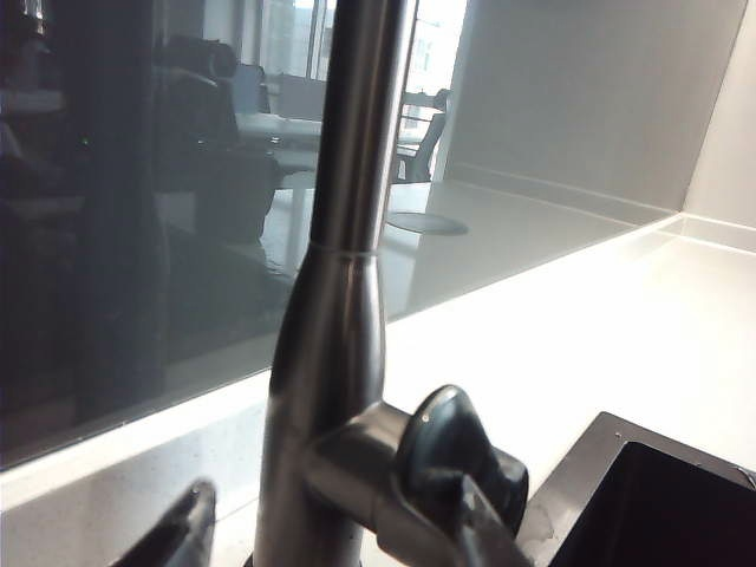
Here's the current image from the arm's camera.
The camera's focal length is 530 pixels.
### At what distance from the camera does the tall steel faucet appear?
Roughly 163 millimetres

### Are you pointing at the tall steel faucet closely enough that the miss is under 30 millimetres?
Nope

